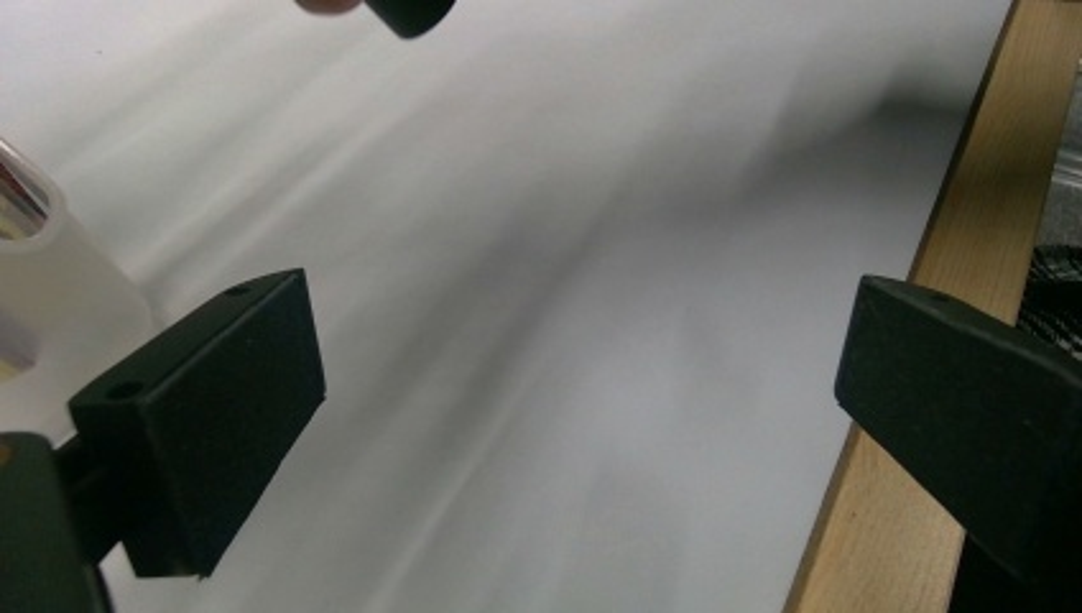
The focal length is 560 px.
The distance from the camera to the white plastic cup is 0.139 m.
